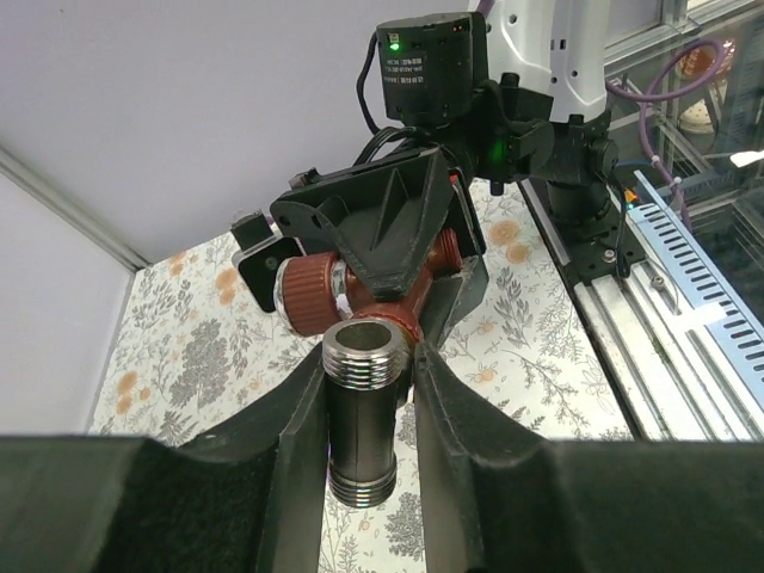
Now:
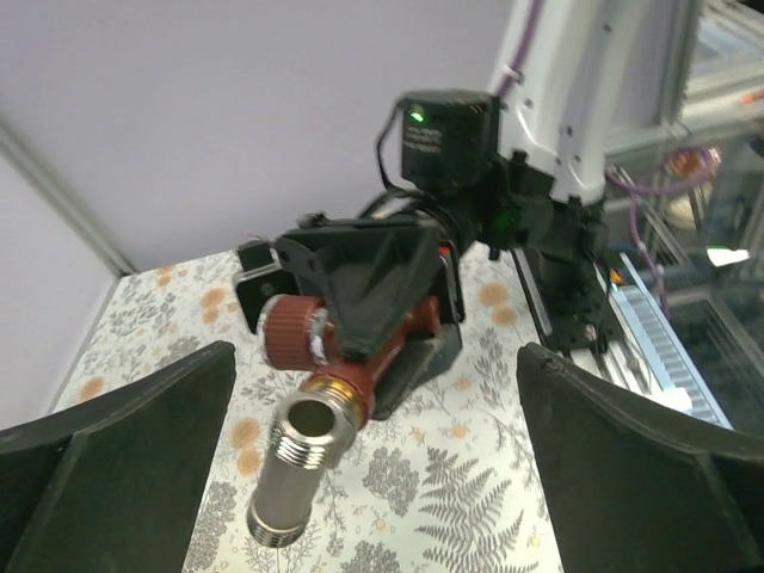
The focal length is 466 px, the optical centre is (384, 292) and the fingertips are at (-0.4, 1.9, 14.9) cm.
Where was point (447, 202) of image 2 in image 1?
[441, 136]
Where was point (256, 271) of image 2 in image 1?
[256, 247]
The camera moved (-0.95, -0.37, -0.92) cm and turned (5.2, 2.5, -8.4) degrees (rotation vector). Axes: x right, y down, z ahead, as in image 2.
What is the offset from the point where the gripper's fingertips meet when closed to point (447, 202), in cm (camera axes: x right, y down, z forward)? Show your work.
Same point in image 1: (441, 136)
Lens distortion: small, but the shift is too small to rely on once the turn is undone
Depth ≈ 31.3 cm
Right of the camera = (x − centre x) × depth / focal length = (447 − 384) × 31.3 / 466 = 4.2 cm
Down from the camera = (y − centre y) × depth / focal length = (202 − 292) × 31.3 / 466 = -6.0 cm
Offset = (right, down, depth) − fingertips = (4.2, -6.0, 31.3) − (-0.4, 1.9, 14.9) = (4.6, -7.9, 16.4) cm
Between the fingers? no
